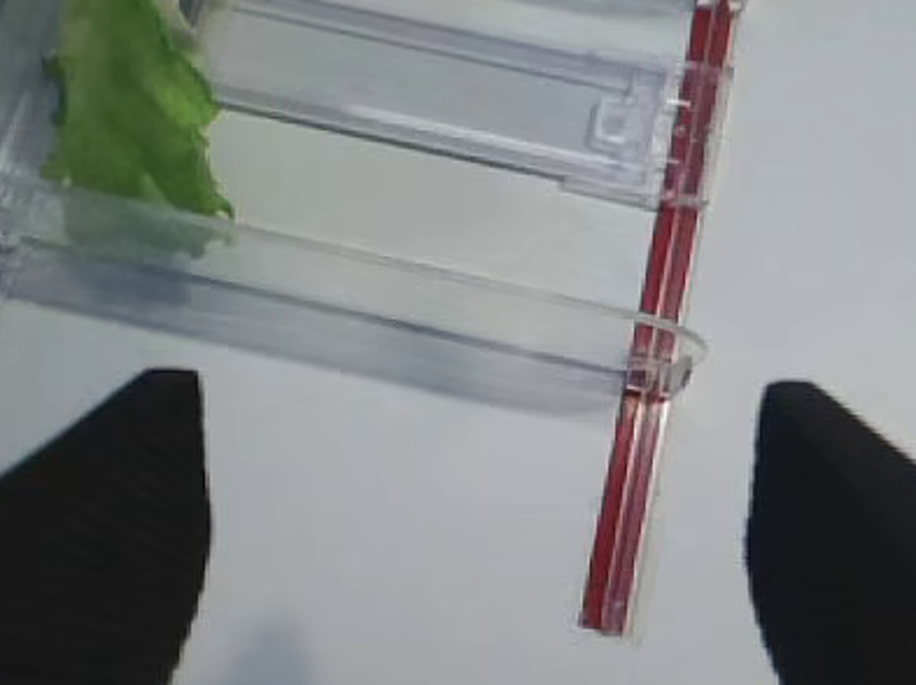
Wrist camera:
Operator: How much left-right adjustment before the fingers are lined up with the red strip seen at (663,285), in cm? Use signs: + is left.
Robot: -4.3
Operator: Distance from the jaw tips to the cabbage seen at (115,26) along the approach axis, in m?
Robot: 0.112
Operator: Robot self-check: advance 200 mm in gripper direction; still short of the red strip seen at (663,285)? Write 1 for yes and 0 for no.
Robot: 0
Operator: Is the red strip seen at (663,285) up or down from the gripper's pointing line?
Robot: down
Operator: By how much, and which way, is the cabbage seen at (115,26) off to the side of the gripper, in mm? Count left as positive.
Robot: 72
